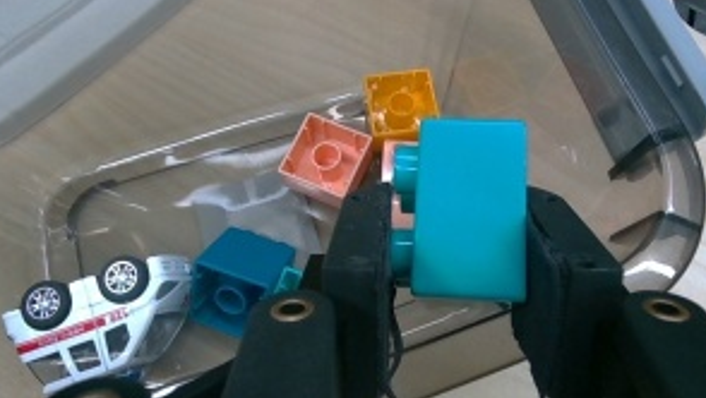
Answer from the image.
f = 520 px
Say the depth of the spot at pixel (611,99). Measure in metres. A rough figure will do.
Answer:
0.13 metres
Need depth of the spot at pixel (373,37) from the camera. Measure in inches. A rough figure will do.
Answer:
11 inches
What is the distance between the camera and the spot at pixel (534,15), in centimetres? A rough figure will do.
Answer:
16 centimetres
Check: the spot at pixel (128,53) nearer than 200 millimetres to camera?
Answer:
no
